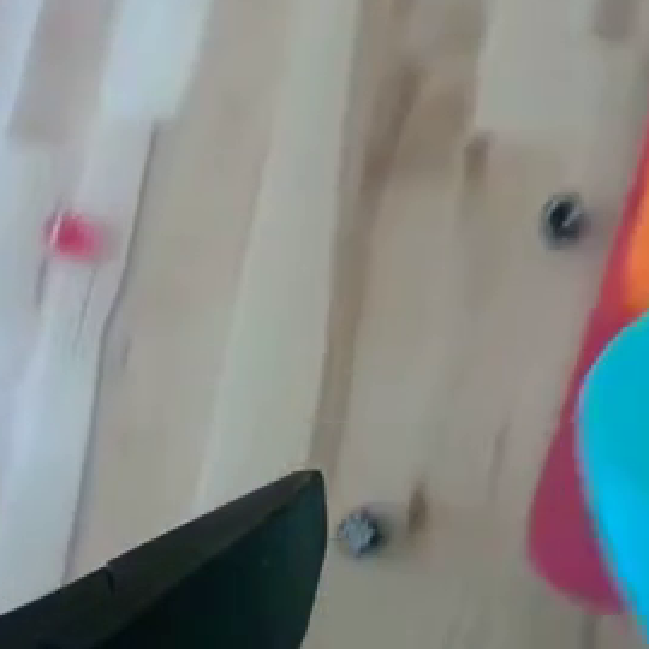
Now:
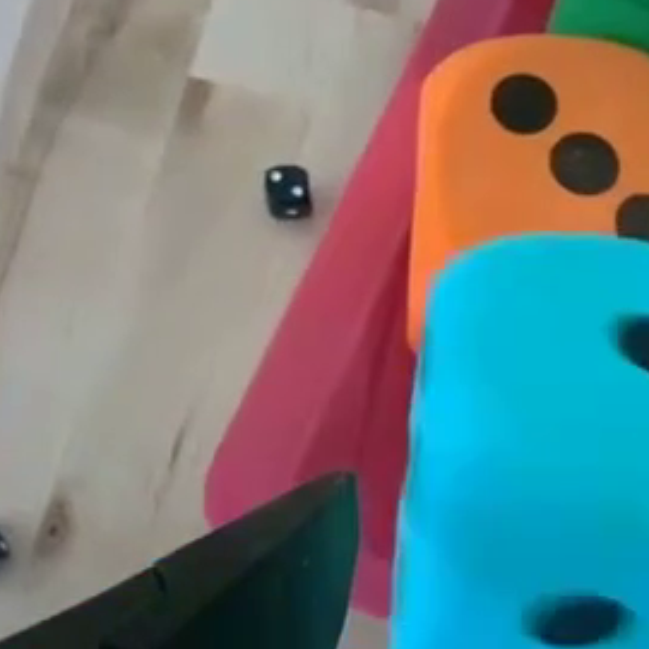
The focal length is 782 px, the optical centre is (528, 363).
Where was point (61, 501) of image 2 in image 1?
[419, 493]
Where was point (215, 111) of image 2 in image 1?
[492, 166]
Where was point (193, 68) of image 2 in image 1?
[473, 127]
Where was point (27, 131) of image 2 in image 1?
[357, 204]
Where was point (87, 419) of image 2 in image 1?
[430, 427]
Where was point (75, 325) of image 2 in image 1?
[412, 354]
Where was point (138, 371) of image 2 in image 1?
[462, 385]
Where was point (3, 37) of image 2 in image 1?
[331, 134]
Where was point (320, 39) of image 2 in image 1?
[571, 82]
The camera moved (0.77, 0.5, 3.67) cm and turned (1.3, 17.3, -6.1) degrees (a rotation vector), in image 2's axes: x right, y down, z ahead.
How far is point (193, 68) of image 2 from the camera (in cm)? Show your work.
Same point in image 1: (473, 127)
Lens distortion: small
Corrected for the turn = (473, 127) rotated by (-1.3, -17.3, 6.1) degrees = (252, 114)
Disparity in x = 252 − 193 = 59 px
Pixels from centre = 252 − 528 = -276 px
Depth = (focal length × move right − pixels from centre × move ahead) / disparity = (782 × 0.77 − (-276) × 3.67) / 59 = (602.14 − (-1012.92)) / 59 = 1615.06 / 59 = 27.4 cm
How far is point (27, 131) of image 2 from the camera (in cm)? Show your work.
Same point in image 1: (357, 204)
Lens distortion: too large to triangulate
Depth by eye ≈ 25.3 cm
